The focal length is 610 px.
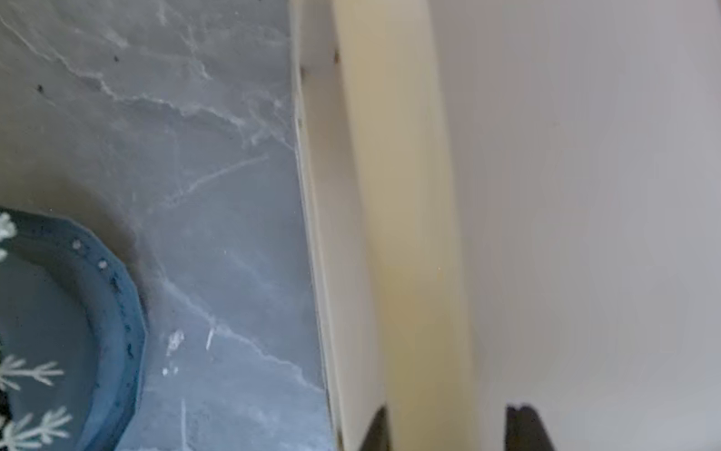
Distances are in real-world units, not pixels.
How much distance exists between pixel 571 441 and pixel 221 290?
0.205m

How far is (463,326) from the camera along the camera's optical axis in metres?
0.079

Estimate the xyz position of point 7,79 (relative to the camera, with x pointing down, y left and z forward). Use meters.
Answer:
(-0.071, 0.174, 0.326)

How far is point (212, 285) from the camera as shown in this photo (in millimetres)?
335

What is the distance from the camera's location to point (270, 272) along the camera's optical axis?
338 millimetres

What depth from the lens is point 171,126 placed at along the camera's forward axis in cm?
33.4

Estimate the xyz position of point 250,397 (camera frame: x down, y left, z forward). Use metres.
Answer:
(0.076, 0.052, 0.336)

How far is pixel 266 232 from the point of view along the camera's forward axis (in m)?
0.338

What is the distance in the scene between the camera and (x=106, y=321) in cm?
32.2

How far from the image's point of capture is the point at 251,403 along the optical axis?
13.23 inches

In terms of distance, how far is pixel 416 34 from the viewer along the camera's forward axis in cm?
7.6

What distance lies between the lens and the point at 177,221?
1.094 feet

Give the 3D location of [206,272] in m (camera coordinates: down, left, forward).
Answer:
(0.019, 0.075, 0.335)

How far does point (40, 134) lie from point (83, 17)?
0.060 meters
